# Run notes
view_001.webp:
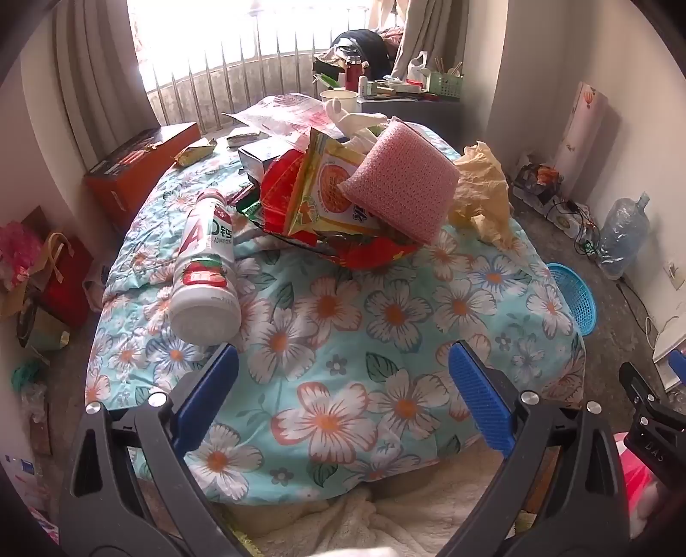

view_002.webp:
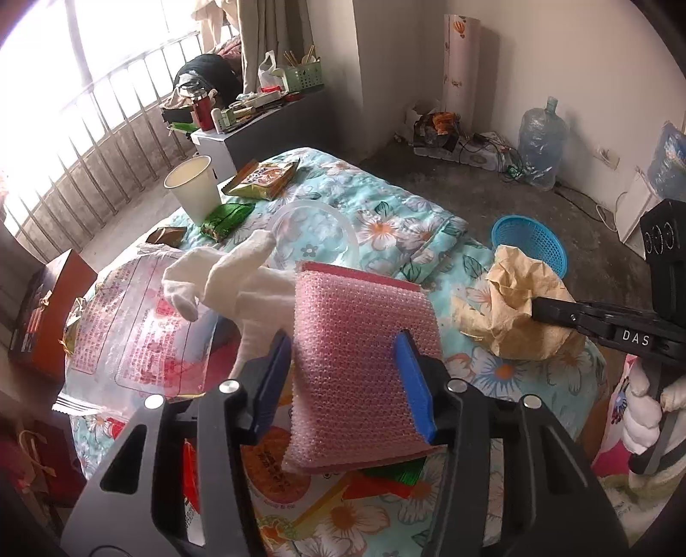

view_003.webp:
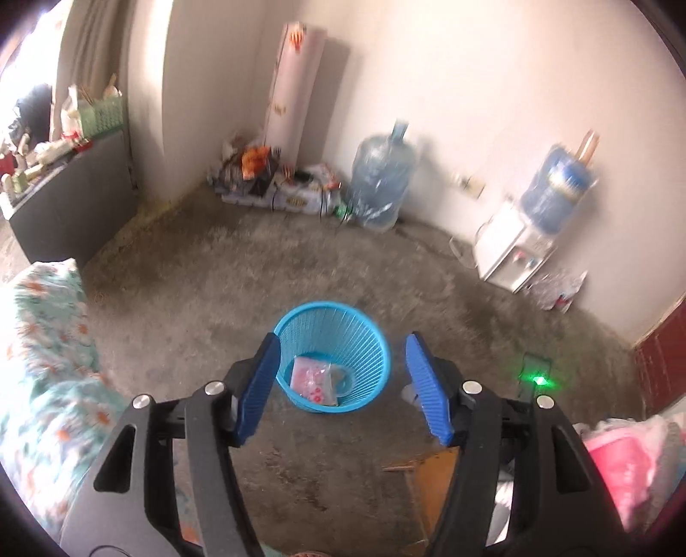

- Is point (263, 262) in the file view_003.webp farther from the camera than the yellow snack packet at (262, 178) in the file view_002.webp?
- Yes.
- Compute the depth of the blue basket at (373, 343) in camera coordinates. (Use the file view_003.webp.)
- ~592 mm.
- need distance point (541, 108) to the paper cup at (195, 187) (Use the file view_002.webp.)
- ~1492 mm.
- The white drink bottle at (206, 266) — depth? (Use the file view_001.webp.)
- ~200 mm.
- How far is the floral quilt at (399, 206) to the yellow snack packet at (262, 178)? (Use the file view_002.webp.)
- ~206 mm.
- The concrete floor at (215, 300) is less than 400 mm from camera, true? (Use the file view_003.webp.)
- No.
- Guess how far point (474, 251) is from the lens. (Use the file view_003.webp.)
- ~1316 mm.
